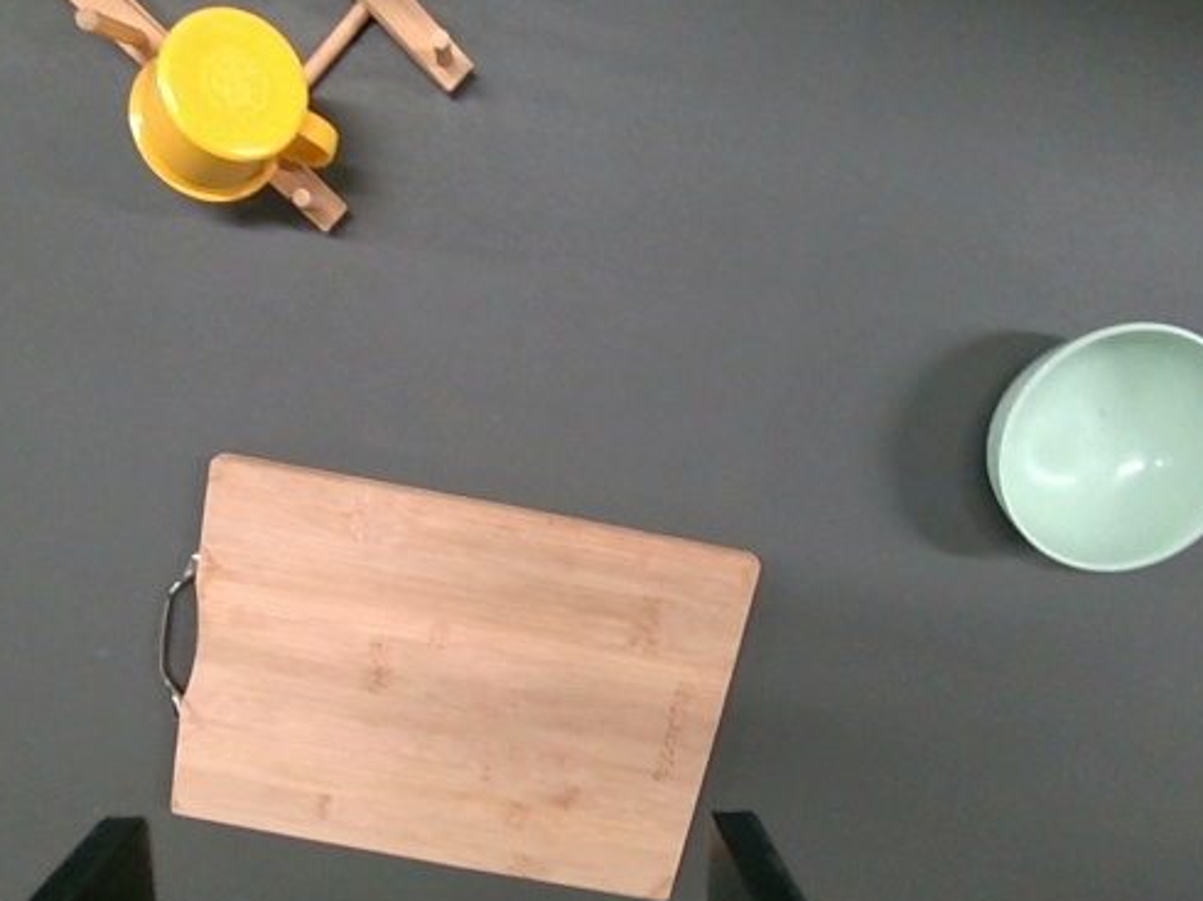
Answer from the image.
Q1. Is the breadth of the wooden cutting board smaller than 20 centimeters? Write 1 for yes and 0 for no.
A1. 0

Q2. Work out how far the wooden cutting board seen at <445, 678> is from the green bowl seen at <1120, 438>. Answer in a sentence.
A2. The green bowl seen at <1120, 438> lies at a distance from the wooden cutting board seen at <445, 678> of about 42.2 centimeters.

